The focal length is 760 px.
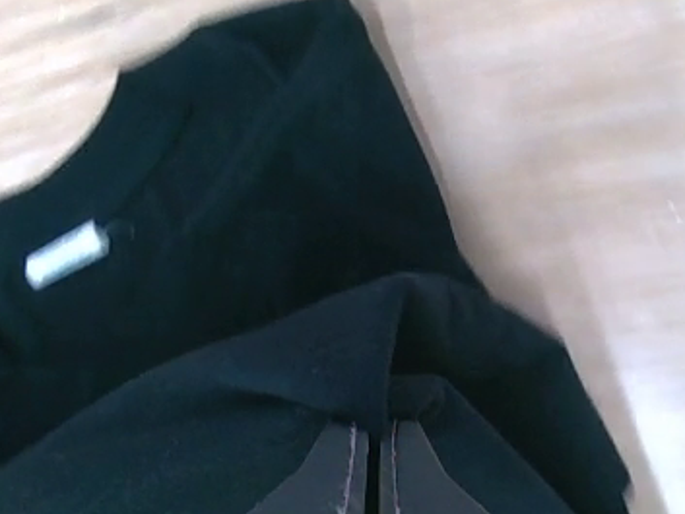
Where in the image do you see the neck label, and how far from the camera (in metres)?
[66,258], 0.298 metres

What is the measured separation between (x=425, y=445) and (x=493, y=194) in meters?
0.138

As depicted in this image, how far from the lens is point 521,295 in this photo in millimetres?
245

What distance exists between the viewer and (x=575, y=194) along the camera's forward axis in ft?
0.767

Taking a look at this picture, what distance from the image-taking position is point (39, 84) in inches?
11.57

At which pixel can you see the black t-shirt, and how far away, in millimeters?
(216, 262), 273 millimeters

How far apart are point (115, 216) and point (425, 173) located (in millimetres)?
119

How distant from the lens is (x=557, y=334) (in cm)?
24.2

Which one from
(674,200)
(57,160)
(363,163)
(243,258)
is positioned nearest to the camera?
(674,200)

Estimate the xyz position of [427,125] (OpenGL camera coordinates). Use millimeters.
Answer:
(27, 41, -246)

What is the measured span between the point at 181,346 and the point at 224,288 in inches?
1.23

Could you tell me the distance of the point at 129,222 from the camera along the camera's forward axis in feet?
0.939

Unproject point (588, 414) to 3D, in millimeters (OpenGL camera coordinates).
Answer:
(78, -49, -232)

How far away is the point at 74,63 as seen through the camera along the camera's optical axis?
0.942 feet

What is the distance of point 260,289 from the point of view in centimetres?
26.7

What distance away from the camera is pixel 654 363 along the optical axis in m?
0.233

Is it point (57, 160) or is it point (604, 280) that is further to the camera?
point (57, 160)

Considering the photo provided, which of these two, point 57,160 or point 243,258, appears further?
point 57,160

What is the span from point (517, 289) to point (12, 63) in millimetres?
203
